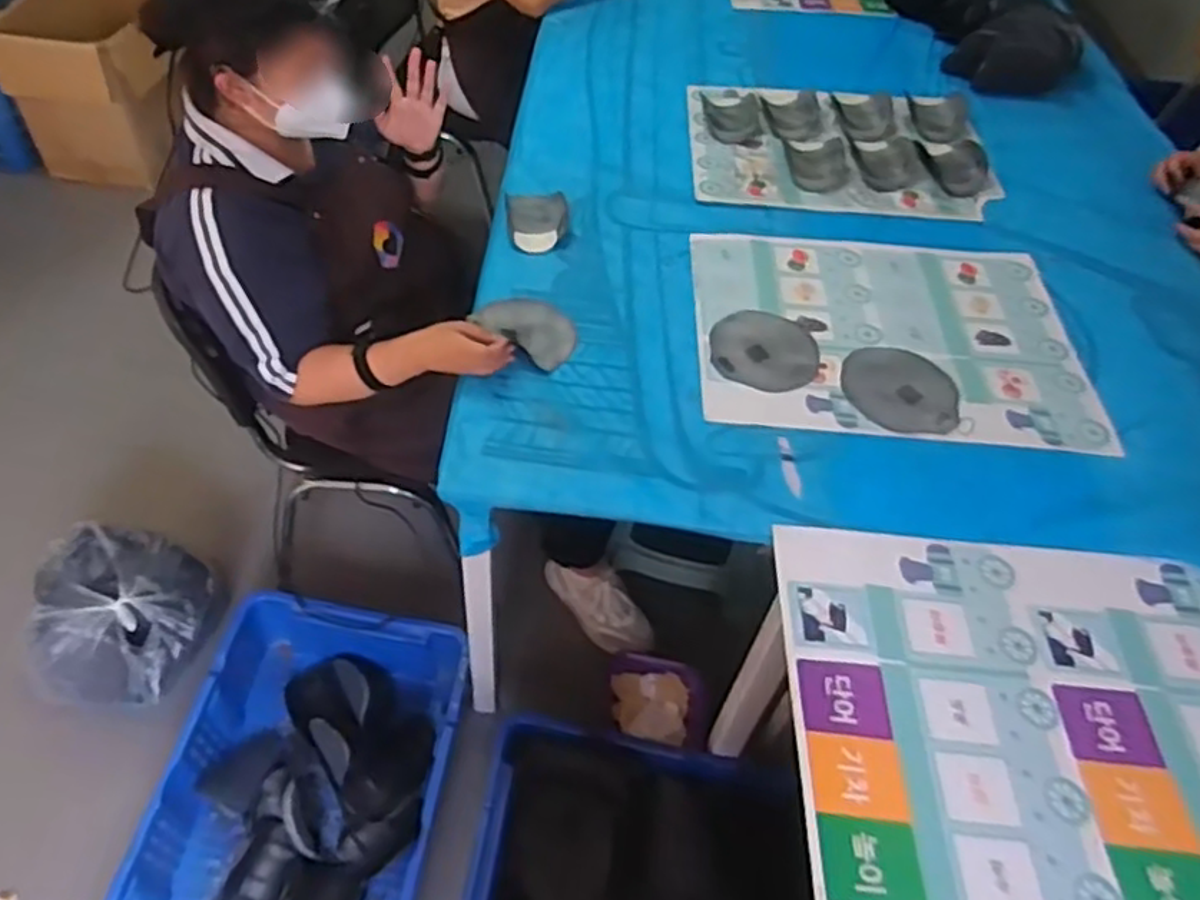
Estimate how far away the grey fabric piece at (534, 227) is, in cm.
136.5
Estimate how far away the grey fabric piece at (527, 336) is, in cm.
119.2
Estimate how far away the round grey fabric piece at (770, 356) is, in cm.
118.5
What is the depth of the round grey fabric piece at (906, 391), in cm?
114.3
